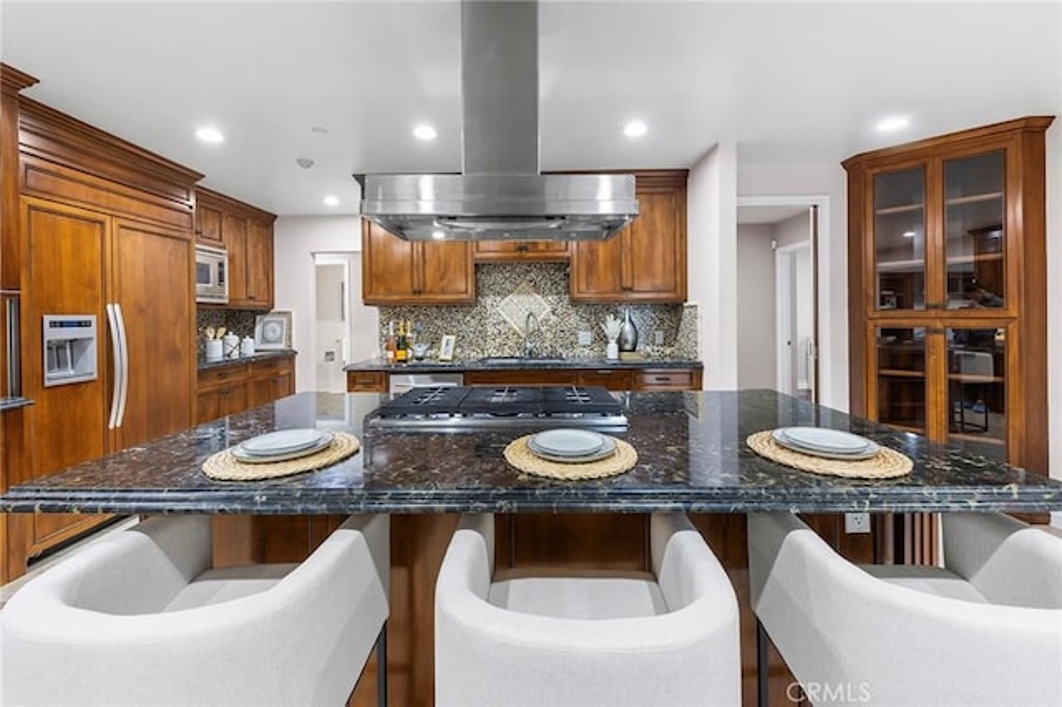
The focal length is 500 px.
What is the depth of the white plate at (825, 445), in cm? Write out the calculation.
Edges: (770, 433), (878, 451)
Physical size ≈ 25.9 cm
Apparent size = sqrt((878 - 770)^2 + (451 - 433)^2) = 109 px
Depth = focal length * physical size / apparent size = 500 * 25.9 / 109 = 118.8 cm
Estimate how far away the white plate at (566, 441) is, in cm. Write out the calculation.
Edges: (528, 443), (604, 443)
Physical size ≈ 19.1 cm
Apparent size = 604 - 528 = 76 px
Depth = focal length * physical size / apparent size = 500 * 19.1 / 76 = 125.7 cm
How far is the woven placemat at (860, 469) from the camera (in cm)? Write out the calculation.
Edges: (745, 443), (914, 467)
Physical size ≈ 38.7 cm
Apparent size = sqrt((914 - 745)^2 + (467 - 443)^2) = 171 px
Depth = focal length * physical size / apparent size = 500 * 38.7 / 171 = 113.2 cm
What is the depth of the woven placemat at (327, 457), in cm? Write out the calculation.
Edges: (201, 471), (360, 446)
Physical size ≈ 37.6 cm
Apparent size = sqrt((360 - 201)^2 + (471 - 446)^2) = 161 px
Depth = focal length * physical size / apparent size = 500 * 37.6 / 161 = 116.8 cm
